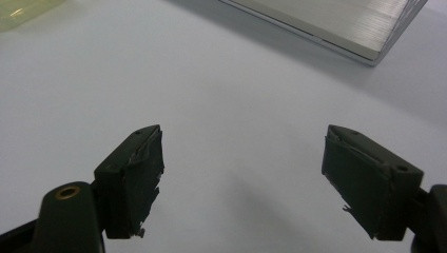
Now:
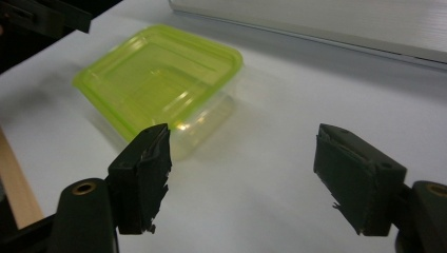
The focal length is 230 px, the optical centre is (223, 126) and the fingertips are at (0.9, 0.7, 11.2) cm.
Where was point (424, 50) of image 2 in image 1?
[337, 36]
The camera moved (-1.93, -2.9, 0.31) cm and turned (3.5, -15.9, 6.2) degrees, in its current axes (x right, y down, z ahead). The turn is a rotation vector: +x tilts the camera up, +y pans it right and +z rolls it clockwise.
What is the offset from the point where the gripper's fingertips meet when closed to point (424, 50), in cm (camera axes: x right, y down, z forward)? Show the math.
Match in image 1: (337, 36)
Lens distortion: small
Without the rotation = (337, 36) rotated by (-3.5, 15.9, -6.2) degrees = (414, 18)
Shift in y = 18 − 50 = -32 px
Pixels from centre = 18 − 126 = -108 px
Depth = (focal length × move down − pixels from centre × move ahead) ÷ shift = (230 × (-2.9) − (-108) × 0.31) ÷ (-32) = (-667 − (-33.48)) ÷ (-32) = -633.52 ÷ (-32) = 19.8 cm
Right of the camera ≈ 17.5 cm
Down from the camera ≈ -6.6 cm
From the fingertips = (right, down, depth) − fingertips = (17.5, -6.6, 19.8) − (0.9, 0.7, 11.2) = (16.6, -7.3, 8.6) cm
Would the fingertips close on that exact spot? no
